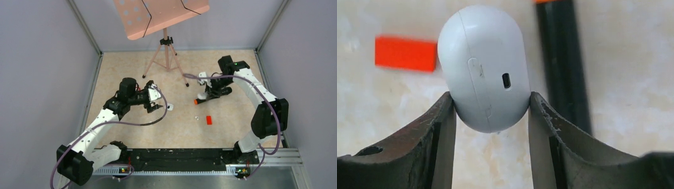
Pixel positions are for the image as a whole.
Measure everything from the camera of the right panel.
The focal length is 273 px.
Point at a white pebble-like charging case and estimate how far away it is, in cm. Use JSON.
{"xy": [486, 69], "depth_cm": 12.1}
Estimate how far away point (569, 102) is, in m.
0.23
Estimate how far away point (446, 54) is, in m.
0.12
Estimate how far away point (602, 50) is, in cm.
24.7
